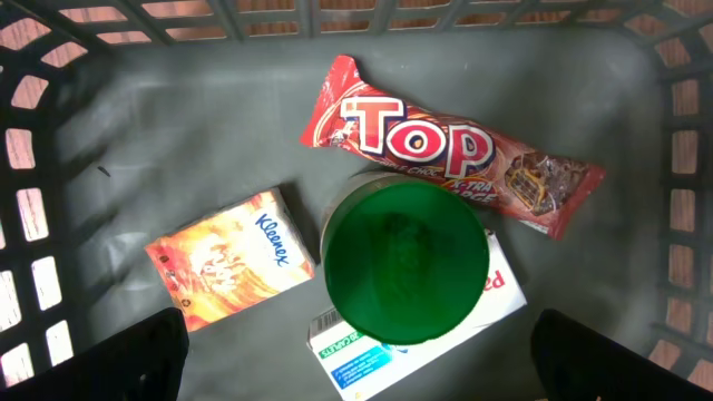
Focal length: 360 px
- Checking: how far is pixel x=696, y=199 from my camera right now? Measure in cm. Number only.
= 21.2
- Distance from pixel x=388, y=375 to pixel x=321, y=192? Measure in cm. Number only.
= 11.4
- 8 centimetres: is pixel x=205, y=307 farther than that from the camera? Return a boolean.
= True
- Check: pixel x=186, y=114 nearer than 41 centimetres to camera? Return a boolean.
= True
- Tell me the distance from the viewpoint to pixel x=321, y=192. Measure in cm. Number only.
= 21.6
